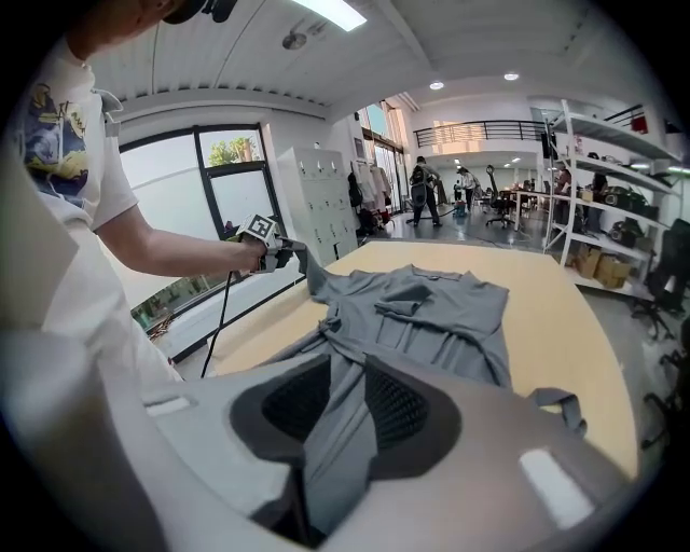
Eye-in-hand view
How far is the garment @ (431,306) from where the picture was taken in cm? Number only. 37
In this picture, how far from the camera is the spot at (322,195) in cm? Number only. 207
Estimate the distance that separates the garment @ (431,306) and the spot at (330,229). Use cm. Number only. 211
